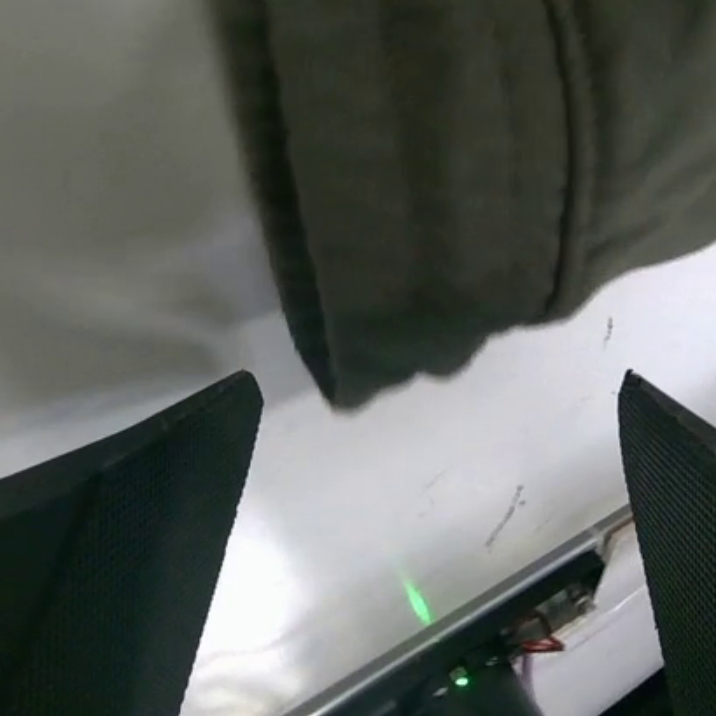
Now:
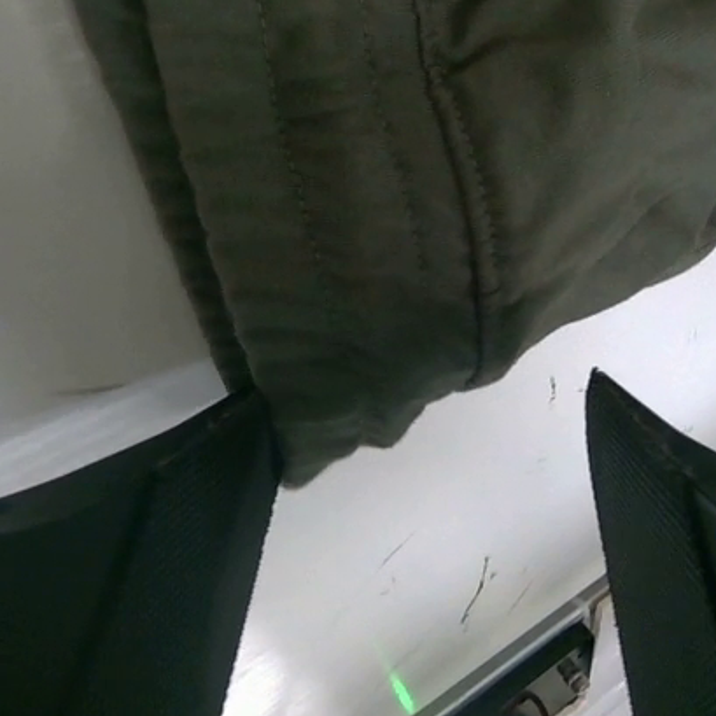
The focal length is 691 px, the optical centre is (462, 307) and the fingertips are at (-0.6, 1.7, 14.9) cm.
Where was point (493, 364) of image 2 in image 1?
[563, 302]
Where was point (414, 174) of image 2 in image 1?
[520, 88]
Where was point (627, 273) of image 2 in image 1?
[709, 219]
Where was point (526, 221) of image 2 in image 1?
[635, 153]
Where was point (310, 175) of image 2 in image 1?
[410, 80]
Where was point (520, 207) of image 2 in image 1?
[633, 136]
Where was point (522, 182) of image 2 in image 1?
[640, 109]
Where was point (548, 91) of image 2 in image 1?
[685, 7]
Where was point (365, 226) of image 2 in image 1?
[460, 140]
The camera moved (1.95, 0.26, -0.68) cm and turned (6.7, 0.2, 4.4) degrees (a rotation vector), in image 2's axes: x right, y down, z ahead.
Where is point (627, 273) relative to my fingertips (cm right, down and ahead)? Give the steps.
Same point in image 1: (709, 219)
Lens distortion: small
Without the rotation = (709, 219) rotated by (-6.7, -0.2, -4.4) degrees = (700, 282)
Shift in x = 700 - 627 = 73 px
Pixels from centre = 700 - 462 = 238 px
Depth = (focal length * move right - pixels from centre * move ahead) / shift = (691 * 1.95 - 238 * (-0.68)) / 73 = (1347.45 - (-161.84)) / 73 = 1509.29 / 73 = 20.7 cm
Right of the camera = (x - centre x) * depth / focal length = (627 - 462) * 20.7 / 691 = 4.9 cm
Down from the camera = (y - centre y) * depth / focal length = (273 - 307) * 20.7 / 691 = -1.0 cm
From the fingertips = (right, down, depth) - fingertips = (4.9, -1.0, 20.7) - (-0.6, 1.7, 14.9) = (5.5, -2.7, 5.8) cm
Would the fingertips close on that exact spot? no
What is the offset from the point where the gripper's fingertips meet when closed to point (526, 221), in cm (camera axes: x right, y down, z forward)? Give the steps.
Same point in image 1: (635, 153)
Lens distortion: small
Without the rotation = (635, 153) rotated by (-6.7, -0.2, -4.4) degrees = (620, 224)
Shift in x = 620 - 526 = 94 px
Pixels from centre = 620 - 462 = 158 px
Depth = (focal length * move right - pixels from centre * move ahead) / shift = (691 * 1.95 - 158 * (-0.68)) / 94 = (1347.45 - (-107.44)) / 94 = 1454.89 / 94 = 15.5 cm
Right of the camera = (x - centre x) * depth / focal length = (526 - 462) * 15.5 / 691 = 1.4 cm
Down from the camera = (y - centre y) * depth / focal length = (221 - 307) * 15.5 / 691 = -1.9 cm
From the fingertips = (right, down, depth) - fingertips = (1.4, -1.9, 15.5) - (-0.6, 1.7, 14.9) = (2.0, -3.6, 0.6) cm
Would the fingertips close on that exact spot? no
